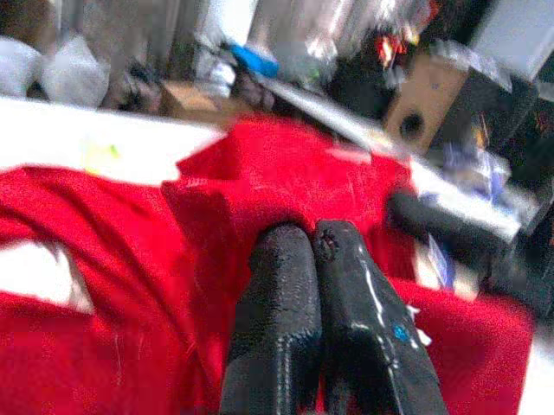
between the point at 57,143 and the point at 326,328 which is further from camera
The point at 57,143
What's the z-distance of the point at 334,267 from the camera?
69 mm
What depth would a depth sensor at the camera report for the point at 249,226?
86 mm
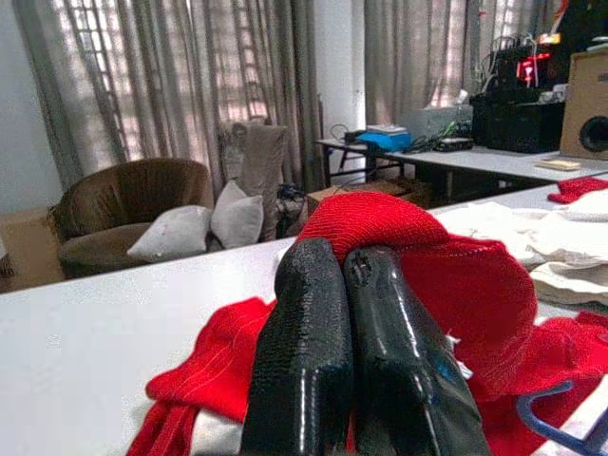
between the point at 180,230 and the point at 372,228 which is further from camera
The point at 180,230
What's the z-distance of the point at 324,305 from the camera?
67 mm
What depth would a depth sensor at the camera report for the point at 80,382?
382 mm
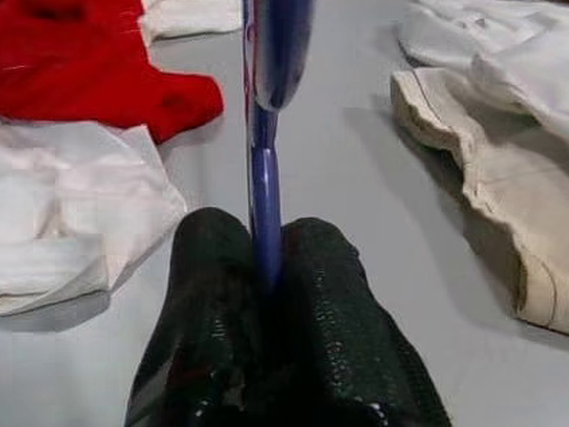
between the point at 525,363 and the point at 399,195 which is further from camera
The point at 399,195
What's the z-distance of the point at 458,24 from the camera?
496 mm
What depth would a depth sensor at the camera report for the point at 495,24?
511 mm
